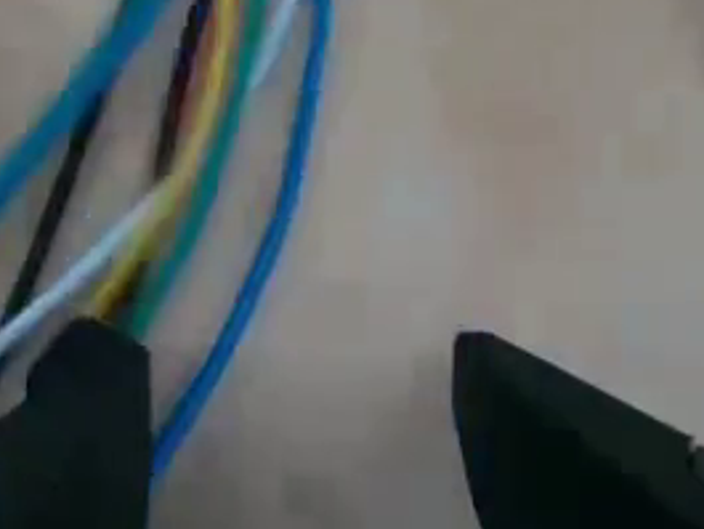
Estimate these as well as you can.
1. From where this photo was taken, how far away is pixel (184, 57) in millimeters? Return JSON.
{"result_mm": 112}
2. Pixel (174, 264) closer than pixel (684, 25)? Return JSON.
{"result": true}
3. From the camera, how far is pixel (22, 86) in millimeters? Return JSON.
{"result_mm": 106}
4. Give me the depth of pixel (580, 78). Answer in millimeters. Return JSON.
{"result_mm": 123}
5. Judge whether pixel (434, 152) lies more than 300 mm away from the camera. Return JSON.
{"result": false}
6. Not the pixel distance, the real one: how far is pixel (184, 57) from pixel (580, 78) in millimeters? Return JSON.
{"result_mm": 54}
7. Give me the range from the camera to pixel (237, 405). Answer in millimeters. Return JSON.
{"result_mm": 103}
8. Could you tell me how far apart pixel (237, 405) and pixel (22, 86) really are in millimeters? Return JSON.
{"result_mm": 49}
